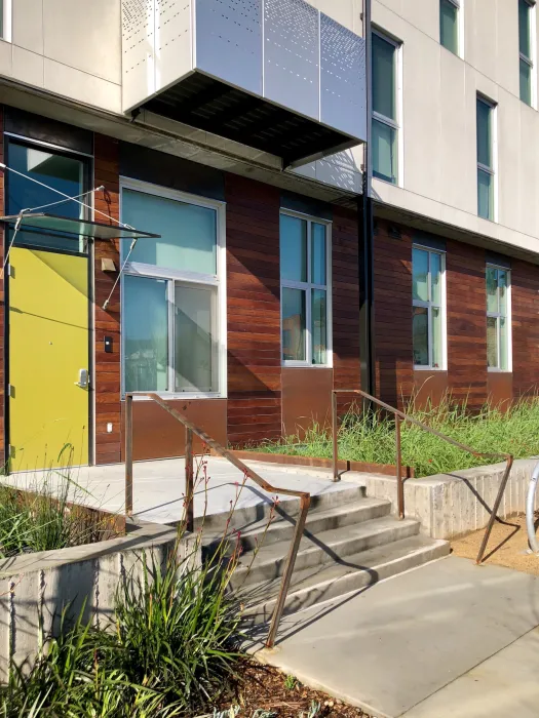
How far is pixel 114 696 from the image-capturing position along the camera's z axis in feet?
9.62

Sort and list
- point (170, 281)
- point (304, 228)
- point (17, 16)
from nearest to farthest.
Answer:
point (17, 16)
point (170, 281)
point (304, 228)

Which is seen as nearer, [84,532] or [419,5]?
[84,532]

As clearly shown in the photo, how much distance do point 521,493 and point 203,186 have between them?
17.7 feet

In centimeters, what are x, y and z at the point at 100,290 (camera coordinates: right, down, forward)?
(-193, -78, 758)

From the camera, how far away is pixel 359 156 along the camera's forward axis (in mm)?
10312

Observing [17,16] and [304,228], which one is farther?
[304,228]

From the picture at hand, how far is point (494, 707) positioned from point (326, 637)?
1.05 meters

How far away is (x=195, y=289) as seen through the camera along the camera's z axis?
873 centimetres

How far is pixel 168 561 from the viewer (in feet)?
12.0

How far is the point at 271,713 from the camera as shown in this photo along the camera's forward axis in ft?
10.1

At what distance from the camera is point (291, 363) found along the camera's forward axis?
32.2ft

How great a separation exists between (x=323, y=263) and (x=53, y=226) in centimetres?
469

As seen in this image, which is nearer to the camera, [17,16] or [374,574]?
[374,574]

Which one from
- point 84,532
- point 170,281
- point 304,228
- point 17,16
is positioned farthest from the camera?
point 304,228

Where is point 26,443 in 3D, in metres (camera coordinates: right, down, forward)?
(-2.53, 0.88, 6.93)

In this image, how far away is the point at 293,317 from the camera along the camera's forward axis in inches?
392

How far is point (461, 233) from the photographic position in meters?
12.6

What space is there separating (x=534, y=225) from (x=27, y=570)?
46.1 feet

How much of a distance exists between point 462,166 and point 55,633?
37.5 feet

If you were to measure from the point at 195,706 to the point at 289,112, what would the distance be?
251 inches

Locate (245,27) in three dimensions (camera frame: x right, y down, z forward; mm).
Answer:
(-249, -3498, 7023)

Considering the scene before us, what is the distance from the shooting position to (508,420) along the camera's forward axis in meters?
10.9
